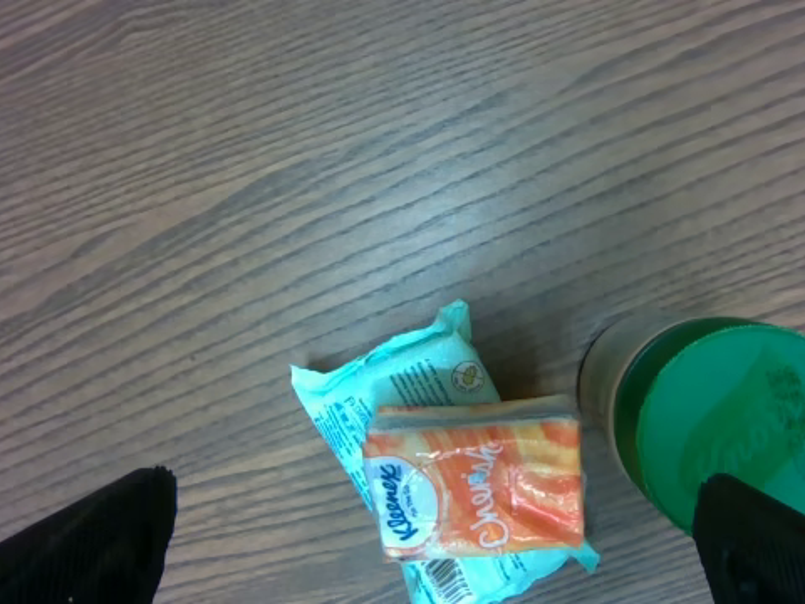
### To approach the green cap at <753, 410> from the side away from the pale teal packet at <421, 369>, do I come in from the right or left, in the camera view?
Right.

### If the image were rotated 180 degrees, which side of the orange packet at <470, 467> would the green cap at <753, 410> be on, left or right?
Left.

